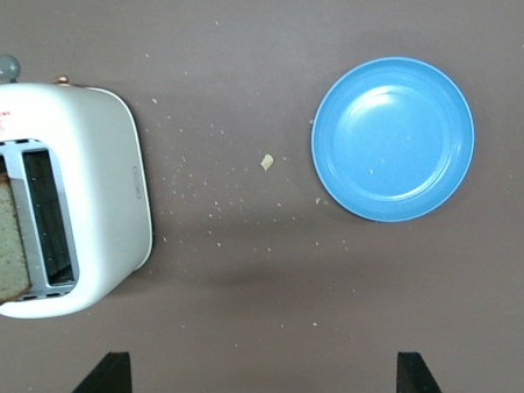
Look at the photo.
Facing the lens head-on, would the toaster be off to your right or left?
Right

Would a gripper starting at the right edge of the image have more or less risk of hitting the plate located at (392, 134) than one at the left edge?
More

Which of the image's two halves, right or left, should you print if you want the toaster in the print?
Left

